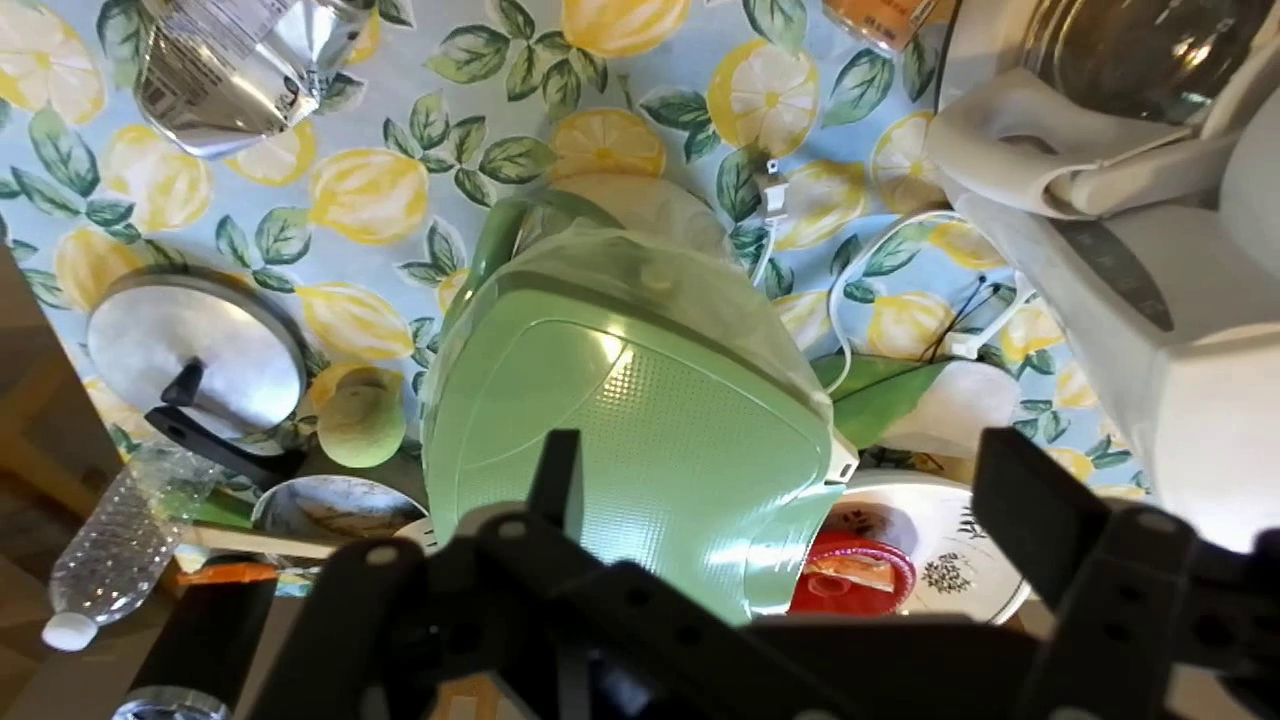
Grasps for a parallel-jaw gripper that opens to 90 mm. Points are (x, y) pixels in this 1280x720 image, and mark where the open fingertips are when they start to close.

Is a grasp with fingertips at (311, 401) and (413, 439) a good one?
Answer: Yes

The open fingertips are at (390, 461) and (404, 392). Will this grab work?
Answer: No

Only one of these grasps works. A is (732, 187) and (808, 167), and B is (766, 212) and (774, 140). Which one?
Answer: A

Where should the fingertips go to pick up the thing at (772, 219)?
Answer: [[742, 199], [799, 191]]

